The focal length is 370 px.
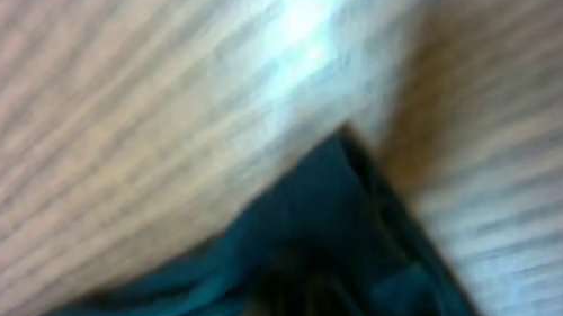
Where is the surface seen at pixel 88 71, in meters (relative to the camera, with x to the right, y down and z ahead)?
(-0.060, -0.027, 0.115)

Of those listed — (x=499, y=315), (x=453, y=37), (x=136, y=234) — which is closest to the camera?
(x=453, y=37)

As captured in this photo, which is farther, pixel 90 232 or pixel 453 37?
pixel 90 232

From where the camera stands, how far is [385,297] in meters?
0.111

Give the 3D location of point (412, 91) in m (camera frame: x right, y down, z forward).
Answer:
(0.033, -0.017, 0.091)

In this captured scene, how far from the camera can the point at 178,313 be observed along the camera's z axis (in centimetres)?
13.6

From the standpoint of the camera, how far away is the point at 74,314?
0.504ft

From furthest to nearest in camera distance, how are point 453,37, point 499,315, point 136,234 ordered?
point 136,234
point 499,315
point 453,37

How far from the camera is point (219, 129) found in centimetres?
11.0

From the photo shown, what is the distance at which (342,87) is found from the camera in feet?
0.314

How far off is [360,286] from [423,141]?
49 millimetres

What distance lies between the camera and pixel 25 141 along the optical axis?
131mm

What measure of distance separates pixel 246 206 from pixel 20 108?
8.5 centimetres

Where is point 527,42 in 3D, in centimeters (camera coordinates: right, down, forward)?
(5.7, -2.7, 8.1)

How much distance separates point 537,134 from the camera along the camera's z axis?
0.087 metres

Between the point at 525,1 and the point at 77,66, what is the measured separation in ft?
0.408

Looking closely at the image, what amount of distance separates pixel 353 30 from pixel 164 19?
0.172 ft

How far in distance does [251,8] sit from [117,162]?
0.068 m

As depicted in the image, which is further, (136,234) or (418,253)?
(136,234)

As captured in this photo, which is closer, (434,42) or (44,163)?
(434,42)

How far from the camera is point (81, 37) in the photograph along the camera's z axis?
11.1 centimetres

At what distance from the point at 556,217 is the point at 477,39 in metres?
0.051

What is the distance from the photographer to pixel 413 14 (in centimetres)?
8.5
